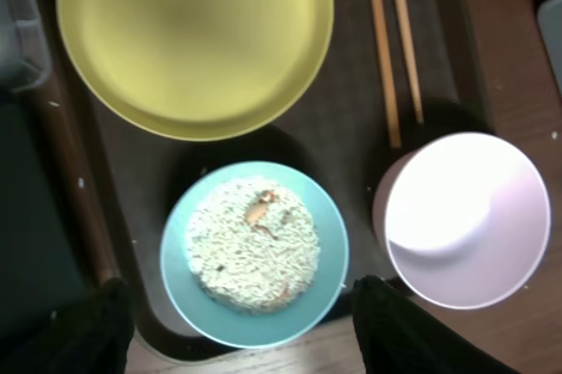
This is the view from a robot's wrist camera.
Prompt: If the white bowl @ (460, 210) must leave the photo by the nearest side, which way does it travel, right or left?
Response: right

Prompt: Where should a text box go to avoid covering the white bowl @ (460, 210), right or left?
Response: left

